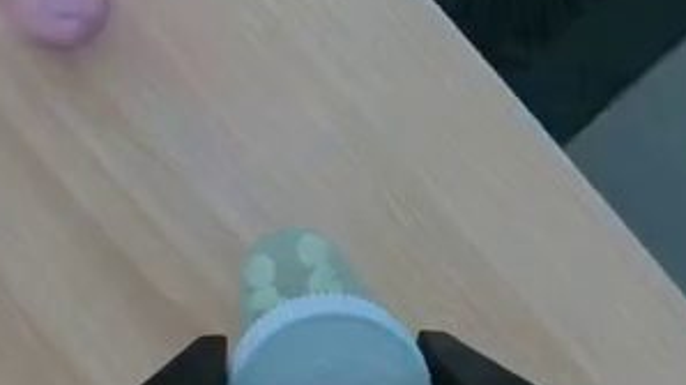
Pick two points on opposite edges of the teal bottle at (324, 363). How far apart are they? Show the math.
Real size ≈ 2.4 cm
Edges: (231, 363), (422, 363)
Size in pixels = 422 - 231 = 191 px
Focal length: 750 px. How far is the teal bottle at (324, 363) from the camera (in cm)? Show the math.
Depth = focal length · real size / size in pixels = 750 · 2.4 / 191 = 9.4 cm
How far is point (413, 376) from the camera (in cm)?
9.4
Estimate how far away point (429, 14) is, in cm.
17.6
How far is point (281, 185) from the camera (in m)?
0.177
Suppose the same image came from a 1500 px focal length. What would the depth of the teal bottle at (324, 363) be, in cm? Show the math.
Depth = focal length · real size / size in pixels = 1500 · 2.4 / 191 = 18.8 cm
